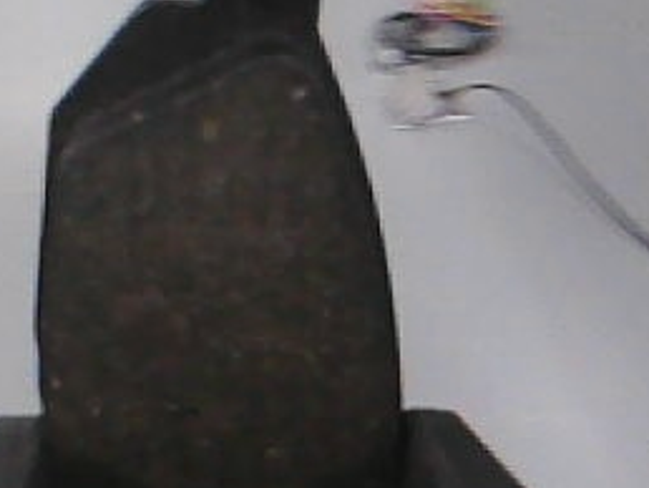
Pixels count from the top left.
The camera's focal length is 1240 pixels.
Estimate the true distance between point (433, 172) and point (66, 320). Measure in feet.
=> That's roughly 6.0 feet.
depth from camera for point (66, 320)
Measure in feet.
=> 0.4 feet from the camera.
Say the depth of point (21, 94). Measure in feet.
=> Roughly 6.9 feet from the viewpoint.
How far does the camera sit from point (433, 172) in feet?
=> About 6.3 feet from the camera.
